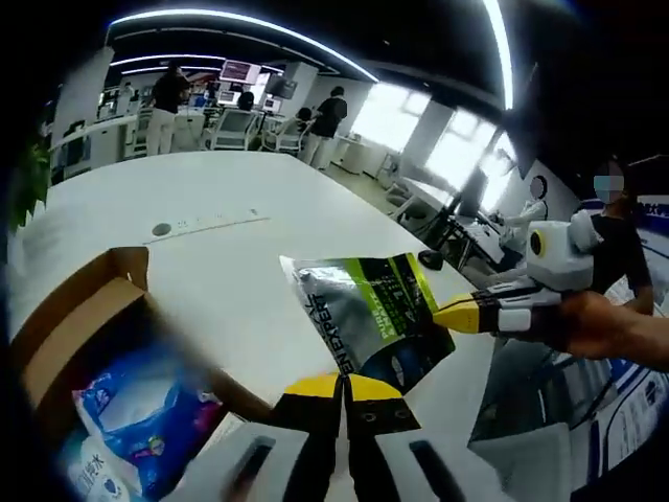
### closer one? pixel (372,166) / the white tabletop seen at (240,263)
The white tabletop seen at (240,263)

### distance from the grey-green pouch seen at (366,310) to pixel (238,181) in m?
0.595 metres

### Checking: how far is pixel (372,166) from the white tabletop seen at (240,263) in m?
4.441 metres

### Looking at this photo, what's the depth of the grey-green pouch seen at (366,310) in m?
0.153 metres

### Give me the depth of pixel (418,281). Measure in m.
0.203 metres

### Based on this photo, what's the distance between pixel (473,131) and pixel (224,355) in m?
4.435 metres

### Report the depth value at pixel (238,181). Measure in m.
0.555 metres

